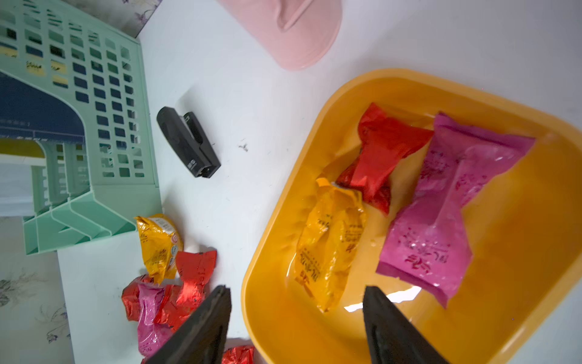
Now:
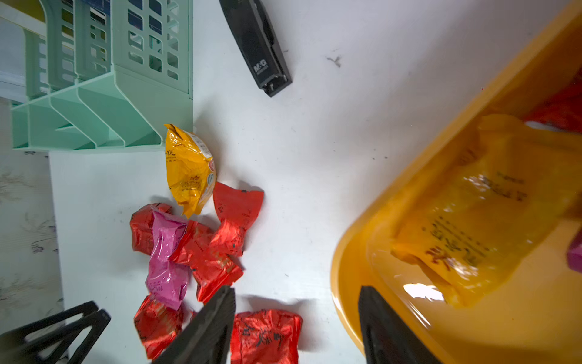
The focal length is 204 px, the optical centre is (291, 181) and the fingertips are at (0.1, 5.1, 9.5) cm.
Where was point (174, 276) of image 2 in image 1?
[160, 336]
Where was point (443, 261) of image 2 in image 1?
[306, 280]
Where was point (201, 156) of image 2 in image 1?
[164, 234]
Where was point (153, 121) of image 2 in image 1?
[127, 215]
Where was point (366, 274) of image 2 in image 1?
[285, 300]
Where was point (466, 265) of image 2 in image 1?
[316, 280]
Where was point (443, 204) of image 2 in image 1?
[306, 240]
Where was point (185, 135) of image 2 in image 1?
[150, 221]
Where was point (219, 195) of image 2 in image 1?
[180, 262]
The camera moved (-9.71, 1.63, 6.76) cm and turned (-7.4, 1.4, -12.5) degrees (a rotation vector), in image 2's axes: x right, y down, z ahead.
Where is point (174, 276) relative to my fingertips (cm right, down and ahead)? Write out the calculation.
Match in image 1: (160, 336)
Lens distortion: small
Without the rotation = (160, 336) rotated by (7.4, -1.4, 12.5) degrees = (137, 271)
Parallax in x = 137 − 174 = -37 px
Pixels from centre = 137 − 291 = -154 px
Depth = (focal length × move right − pixels from centre × move ahead) / parallax = (204 × (-9.71) − (-154) × 6.76) / (-37) = (-1980.84 − (-1041.04)) / (-37) = -939.8 / (-37) = 25.4 cm
Right of the camera ≈ -14.6 cm
Down from the camera ≈ 11.1 cm
From the fingertips = (right, down, depth) − fingertips = (-14.6, 11.1, 25.4) − (0.1, 5.1, 9.5) = (-14.7, 6.0, 15.9) cm
Would the fingertips close on that exact spot? no
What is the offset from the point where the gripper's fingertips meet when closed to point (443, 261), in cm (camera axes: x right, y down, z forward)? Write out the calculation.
Match in image 1: (306, 280)
Lens distortion: small
Without the rotation = (306, 280) rotated by (7.4, -1.4, 12.5) degrees = (283, 250)
Parallax in x = 283 − 443 = -160 px
Pixels from centre = 283 − 291 = -8 px
Depth = (focal length × move right − pixels from centre × move ahead) / parallax = (204 × (-9.71) − (-8) × 6.76) / (-160) = (-1980.84 − (-54.08)) / (-160) = -1926.76 / (-160) = 12.0 cm
Right of the camera ≈ 8.9 cm
Down from the camera ≈ 4.5 cm
From the fingertips = (right, down, depth) − fingertips = (8.9, 4.5, 12.0) − (0.1, 5.1, 9.5) = (8.8, -0.6, 2.5) cm
Would the fingertips close on that exact spot? no
